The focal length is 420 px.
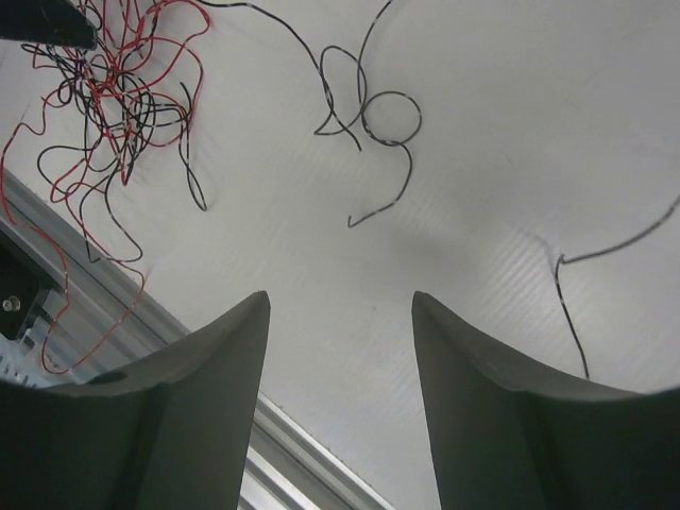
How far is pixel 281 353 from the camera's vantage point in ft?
0.986

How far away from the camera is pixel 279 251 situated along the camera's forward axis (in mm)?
293

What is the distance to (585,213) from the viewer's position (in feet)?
0.799

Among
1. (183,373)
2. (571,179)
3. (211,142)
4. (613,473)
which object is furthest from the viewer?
(211,142)

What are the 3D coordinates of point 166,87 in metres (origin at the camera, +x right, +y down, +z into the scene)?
(-0.134, -0.122, 0.303)

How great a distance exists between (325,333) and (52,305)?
242 mm

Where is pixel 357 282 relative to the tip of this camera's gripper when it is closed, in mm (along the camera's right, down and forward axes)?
(8, 1, 132)

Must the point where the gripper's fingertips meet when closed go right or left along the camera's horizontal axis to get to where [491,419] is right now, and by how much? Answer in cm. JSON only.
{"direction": "right", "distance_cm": 2.7}

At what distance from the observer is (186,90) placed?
299mm

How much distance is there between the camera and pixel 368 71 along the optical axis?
26.8 centimetres

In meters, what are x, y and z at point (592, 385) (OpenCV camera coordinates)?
(0.046, 0.025, 0.078)

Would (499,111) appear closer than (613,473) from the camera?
No

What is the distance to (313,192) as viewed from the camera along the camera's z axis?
0.931 ft

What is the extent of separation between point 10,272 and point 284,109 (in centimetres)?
27.1

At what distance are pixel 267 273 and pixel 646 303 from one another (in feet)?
0.777

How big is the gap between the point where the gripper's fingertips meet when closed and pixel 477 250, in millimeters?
140

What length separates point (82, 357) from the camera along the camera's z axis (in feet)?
1.126

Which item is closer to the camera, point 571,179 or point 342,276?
point 571,179

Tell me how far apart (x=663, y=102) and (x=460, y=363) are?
8.91 inches

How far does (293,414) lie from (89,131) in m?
0.270

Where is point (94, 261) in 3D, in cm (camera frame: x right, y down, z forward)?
(-20.6, 0.6, 33.2)

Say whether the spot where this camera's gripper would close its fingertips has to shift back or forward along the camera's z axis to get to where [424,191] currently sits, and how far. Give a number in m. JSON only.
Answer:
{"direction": "forward", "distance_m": 0.116}

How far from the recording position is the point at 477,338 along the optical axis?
0.103 m

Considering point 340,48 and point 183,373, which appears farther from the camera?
point 340,48

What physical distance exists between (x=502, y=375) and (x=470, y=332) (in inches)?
1.12

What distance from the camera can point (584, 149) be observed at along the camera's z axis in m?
0.241

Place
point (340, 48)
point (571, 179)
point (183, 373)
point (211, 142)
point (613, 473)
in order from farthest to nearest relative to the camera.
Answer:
point (211, 142)
point (340, 48)
point (571, 179)
point (183, 373)
point (613, 473)
